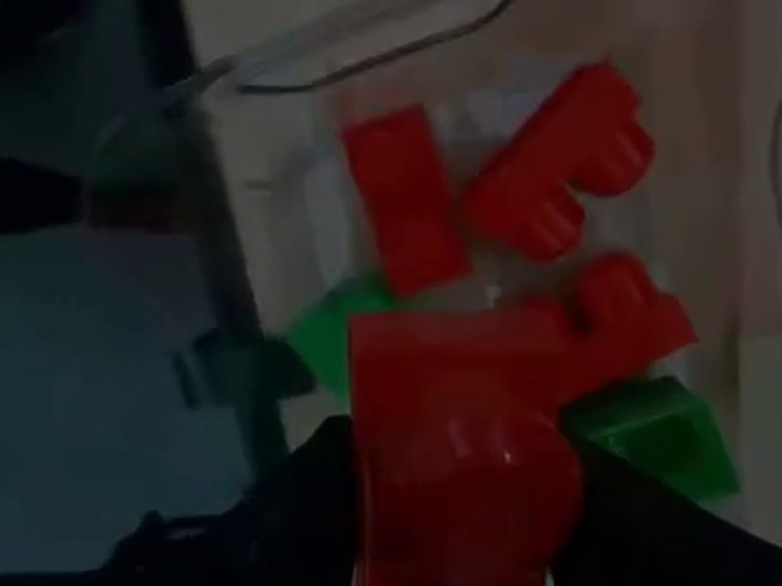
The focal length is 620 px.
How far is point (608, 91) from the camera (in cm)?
18.8
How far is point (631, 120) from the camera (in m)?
0.19
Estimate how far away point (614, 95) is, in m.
0.19
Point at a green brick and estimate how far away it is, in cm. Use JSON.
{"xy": [646, 420], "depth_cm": 18.9}
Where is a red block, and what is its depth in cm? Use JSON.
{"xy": [397, 171], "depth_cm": 21.2}
